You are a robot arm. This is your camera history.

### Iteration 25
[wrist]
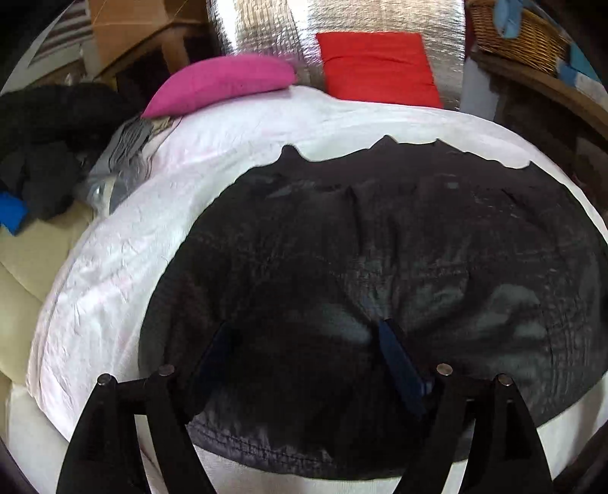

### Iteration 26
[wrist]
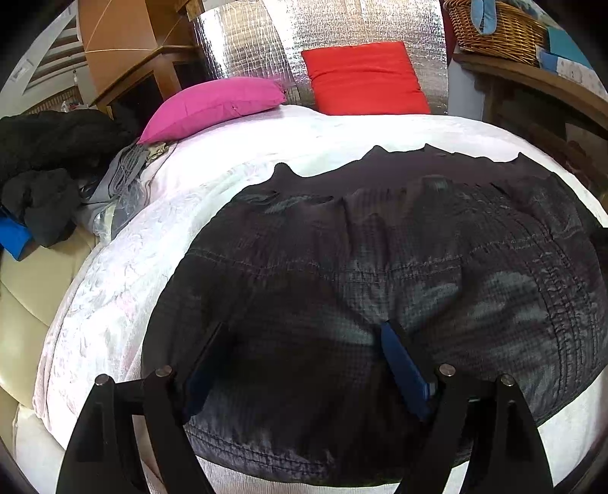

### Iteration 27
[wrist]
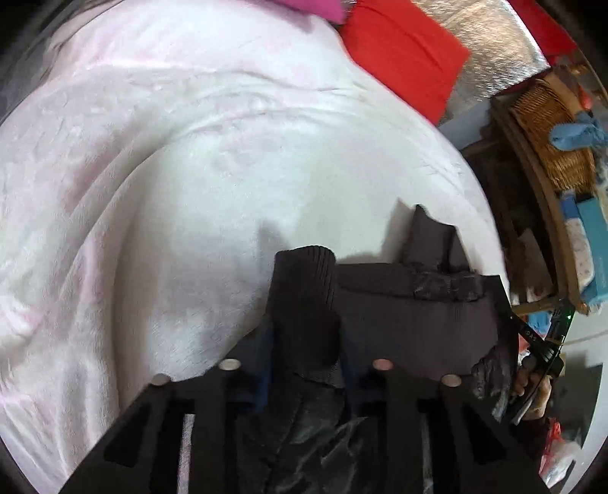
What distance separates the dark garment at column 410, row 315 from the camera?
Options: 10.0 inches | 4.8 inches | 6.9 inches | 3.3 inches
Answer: 6.9 inches
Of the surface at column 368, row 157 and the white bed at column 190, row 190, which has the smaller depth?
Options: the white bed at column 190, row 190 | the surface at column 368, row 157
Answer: the white bed at column 190, row 190
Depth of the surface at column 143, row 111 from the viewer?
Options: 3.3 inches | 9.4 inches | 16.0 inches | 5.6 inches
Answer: 5.6 inches
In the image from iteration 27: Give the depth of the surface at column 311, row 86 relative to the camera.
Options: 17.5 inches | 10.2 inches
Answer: 10.2 inches
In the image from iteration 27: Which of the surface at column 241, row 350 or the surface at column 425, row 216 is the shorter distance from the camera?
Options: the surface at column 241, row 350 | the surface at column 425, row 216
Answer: the surface at column 241, row 350
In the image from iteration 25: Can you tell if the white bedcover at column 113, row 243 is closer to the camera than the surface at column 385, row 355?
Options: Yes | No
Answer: No
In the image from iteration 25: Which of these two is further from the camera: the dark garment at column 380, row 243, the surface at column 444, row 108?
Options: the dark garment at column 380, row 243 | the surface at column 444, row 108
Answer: the surface at column 444, row 108
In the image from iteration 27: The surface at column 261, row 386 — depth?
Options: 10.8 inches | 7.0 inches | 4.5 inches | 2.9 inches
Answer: 2.9 inches
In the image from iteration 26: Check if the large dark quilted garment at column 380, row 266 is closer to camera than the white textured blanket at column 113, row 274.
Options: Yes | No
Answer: Yes
